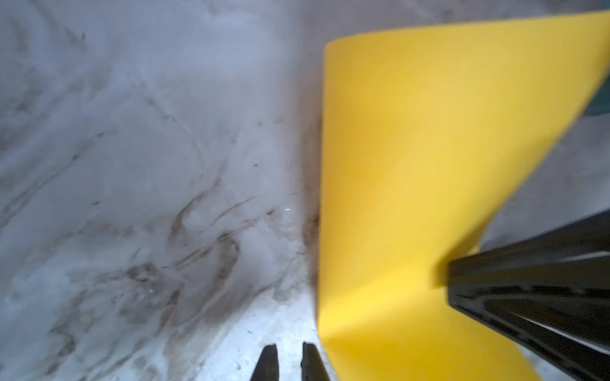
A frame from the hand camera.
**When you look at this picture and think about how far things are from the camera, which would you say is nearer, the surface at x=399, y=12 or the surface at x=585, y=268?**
The surface at x=585, y=268, by the look of it.

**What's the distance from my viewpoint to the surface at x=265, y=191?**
Roughly 0.119m from the viewpoint.

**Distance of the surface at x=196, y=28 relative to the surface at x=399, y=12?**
Somewhere around 0.094m.

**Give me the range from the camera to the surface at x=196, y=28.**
I'd say 0.110m.

